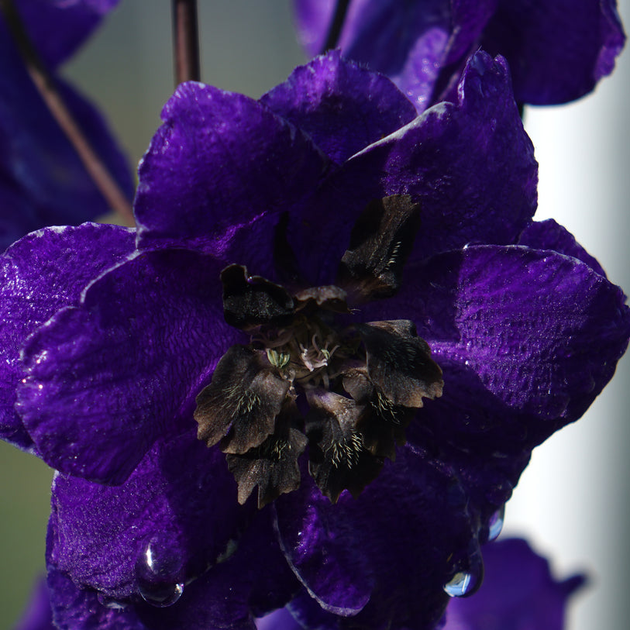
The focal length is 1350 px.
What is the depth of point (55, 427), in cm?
8.6
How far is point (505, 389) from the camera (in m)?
0.10
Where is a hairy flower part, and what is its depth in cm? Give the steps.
Pixel: (319, 370)
Edge pixels: (246, 501), (411, 199)
Apparent size = sqrt((411 - 246)^2 + (501 - 199)^2) = 344 px
Real size: about 2.3 cm
Distance from the camera = focal length * real size / apparent size = 1350 * 2.3 / 344 = 9.0 cm
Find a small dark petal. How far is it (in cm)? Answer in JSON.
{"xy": [339, 445], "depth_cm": 9.2}
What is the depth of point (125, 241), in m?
0.09
